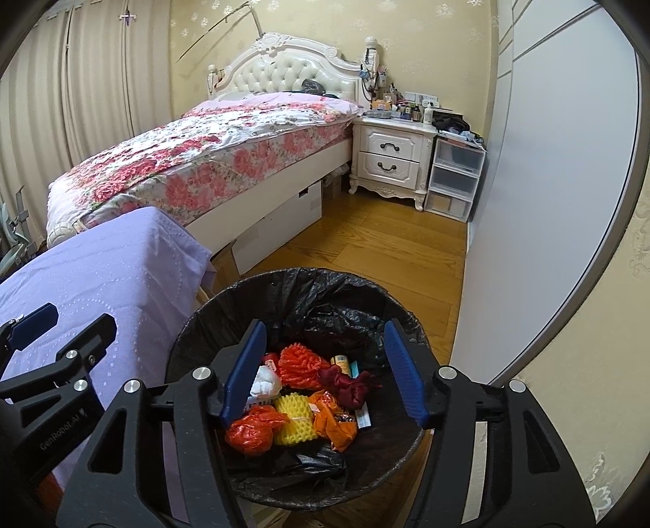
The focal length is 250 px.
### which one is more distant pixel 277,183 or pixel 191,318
pixel 277,183

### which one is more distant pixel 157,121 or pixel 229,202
pixel 157,121

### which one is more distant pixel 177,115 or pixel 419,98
pixel 177,115

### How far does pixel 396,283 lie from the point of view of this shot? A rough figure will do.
1084 millimeters

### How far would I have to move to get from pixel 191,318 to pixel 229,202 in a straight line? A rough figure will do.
674 millimeters

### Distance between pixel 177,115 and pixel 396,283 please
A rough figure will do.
3214 millimeters

